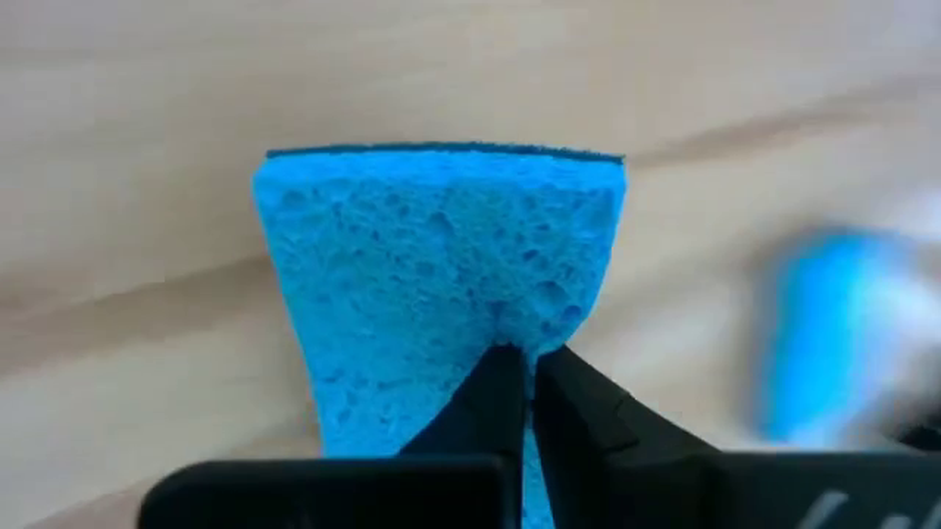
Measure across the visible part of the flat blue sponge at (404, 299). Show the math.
Real size ≈ 5.9 cm
Endpoints: (285, 303), (595, 295)
Size in the image = √((595 − 285)² + (303 − 295)²) = 310 px
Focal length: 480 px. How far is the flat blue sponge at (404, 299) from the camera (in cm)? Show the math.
Distance from the camera = focal length × real size / size in the image = 480 × 5.9 / 310 = 9.1 cm
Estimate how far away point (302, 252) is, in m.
0.09
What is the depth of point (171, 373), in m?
0.11
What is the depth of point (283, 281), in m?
0.09
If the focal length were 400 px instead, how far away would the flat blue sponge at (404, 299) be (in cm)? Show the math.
Distance from the camera = focal length × real size / size in the image = 400 × 5.9 / 310 = 7.6 cm
